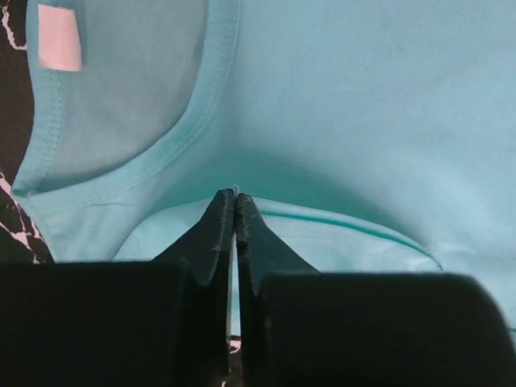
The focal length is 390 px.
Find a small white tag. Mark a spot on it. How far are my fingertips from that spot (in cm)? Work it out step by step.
Where the fingertips would meet: pixel (236, 204), depth ≈ 14.9 cm
Small white tag: pixel (59, 42), depth ≈ 15.8 cm
Ahead = object depth − fingertip depth = 15.8 − 14.9 = 0.9 cm
Right of the fingertips ≈ -7.3 cm
Down from the fingertips ≈ -6.5 cm
Straight-line distance = √(ahead² + right² + down²) = √(0.9² + (-7.3)² + (-6.5)²) = 9.8 cm
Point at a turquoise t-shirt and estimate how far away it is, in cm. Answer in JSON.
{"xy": [349, 67], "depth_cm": 18.2}
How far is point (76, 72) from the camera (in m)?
0.177
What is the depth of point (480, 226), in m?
0.226
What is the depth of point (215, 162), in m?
0.201
